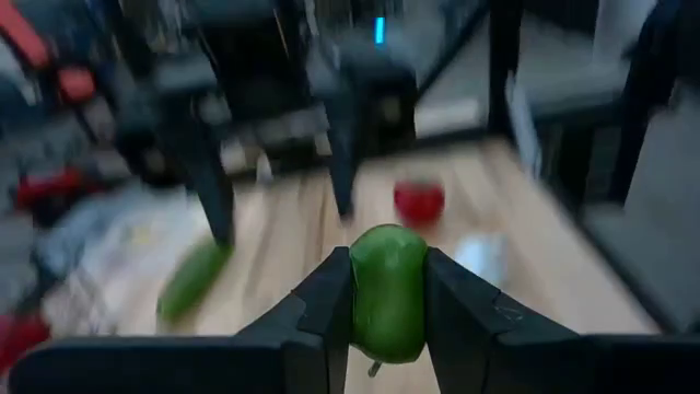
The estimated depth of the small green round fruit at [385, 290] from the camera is 9.0 centimetres.
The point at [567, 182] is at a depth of 64.6 centimetres.
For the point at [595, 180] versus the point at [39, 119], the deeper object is the point at [39, 119].
